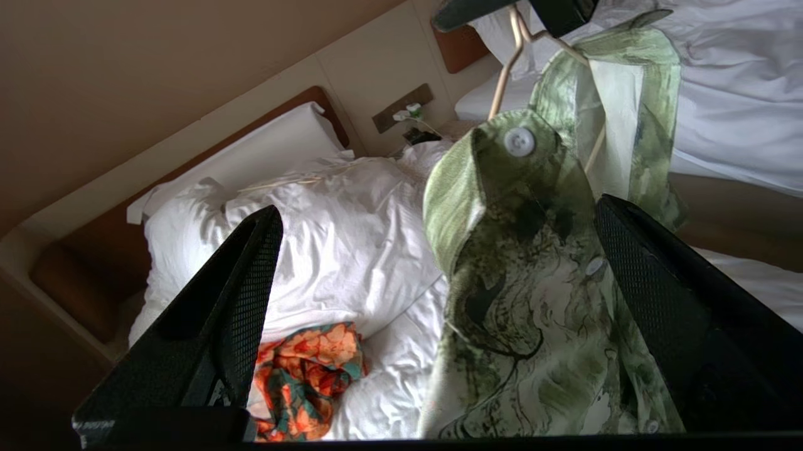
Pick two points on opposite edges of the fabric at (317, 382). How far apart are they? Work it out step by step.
True size ≈ 21.1 cm
Endpoints: (259, 391), (364, 375)
Apparent size = √((364 - 259)² + (391 - 375)²) = 106 px
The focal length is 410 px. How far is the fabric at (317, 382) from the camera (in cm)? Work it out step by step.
Distance from the camera = focal length · true size / apparent size = 410 · 21.1 / 106 = 81.6 cm
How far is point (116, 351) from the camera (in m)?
1.233
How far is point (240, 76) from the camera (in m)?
1.569
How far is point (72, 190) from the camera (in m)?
1.375
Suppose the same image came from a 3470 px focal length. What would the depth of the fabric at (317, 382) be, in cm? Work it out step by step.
Distance from the camera = focal length · true size / apparent size = 3470 · 21.1 / 106 = 690.7 cm
